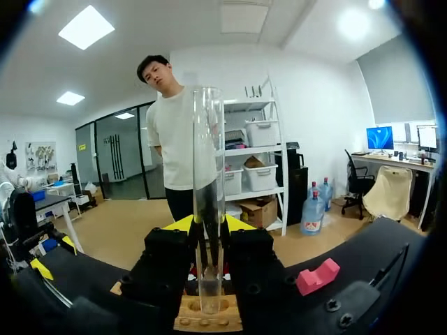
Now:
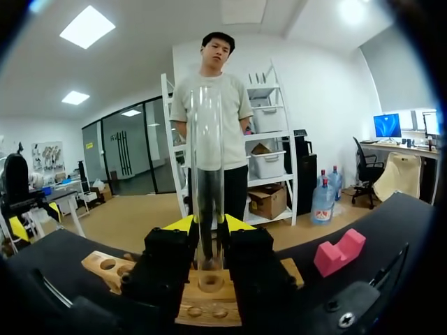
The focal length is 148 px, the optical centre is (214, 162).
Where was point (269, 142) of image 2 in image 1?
[262, 154]
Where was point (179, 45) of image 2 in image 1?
[176, 50]
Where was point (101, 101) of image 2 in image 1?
[96, 103]
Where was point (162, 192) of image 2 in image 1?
[153, 197]
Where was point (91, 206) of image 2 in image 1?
[83, 210]
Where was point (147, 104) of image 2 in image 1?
[141, 108]
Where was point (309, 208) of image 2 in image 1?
[298, 219]
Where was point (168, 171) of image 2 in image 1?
[160, 176]
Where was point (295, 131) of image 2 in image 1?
[287, 144]
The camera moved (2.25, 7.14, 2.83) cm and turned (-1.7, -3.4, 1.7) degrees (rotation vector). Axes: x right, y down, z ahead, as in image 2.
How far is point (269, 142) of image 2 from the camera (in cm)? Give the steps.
Match in image 1: (262, 154)
Lens distortion: small
Without the rotation = (262, 154) rotated by (1.7, 3.4, -1.7) degrees = (272, 148)
Disparity in y = 148 − 142 = 6 px, too small to triangulate
Depth ≈ 170.5 cm
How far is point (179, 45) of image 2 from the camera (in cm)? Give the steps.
Match in image 1: (176, 50)
Lens distortion: too large to triangulate
Depth ≈ 168.5 cm
